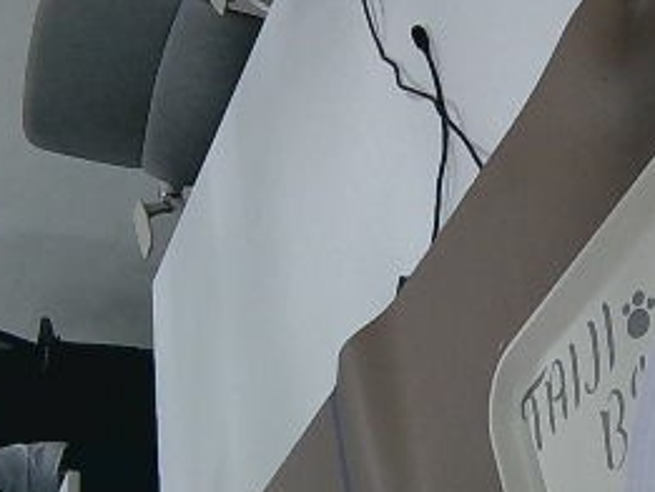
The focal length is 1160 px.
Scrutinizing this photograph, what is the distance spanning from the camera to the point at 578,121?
1.708ft

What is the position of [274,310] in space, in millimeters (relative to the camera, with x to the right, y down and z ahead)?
(-53, 67, 1216)

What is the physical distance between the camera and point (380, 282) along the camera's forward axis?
977 mm

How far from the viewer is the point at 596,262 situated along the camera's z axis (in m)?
0.48

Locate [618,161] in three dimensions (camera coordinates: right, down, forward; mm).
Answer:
(124, -36, 487)

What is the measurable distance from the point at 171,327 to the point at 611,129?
1.18m

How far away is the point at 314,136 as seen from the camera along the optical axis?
117.8 centimetres

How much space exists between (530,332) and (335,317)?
0.55 m

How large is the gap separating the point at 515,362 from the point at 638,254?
94 millimetres

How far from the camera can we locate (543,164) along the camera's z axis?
0.55 meters

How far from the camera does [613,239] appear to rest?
46.9 cm

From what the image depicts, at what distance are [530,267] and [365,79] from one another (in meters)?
0.56

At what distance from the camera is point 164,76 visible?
7.873 feet

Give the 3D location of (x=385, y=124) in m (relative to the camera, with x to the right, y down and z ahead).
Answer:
(0.051, -0.106, 1.018)

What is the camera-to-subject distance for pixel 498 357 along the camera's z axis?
1.840ft

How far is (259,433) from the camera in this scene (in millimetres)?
1207
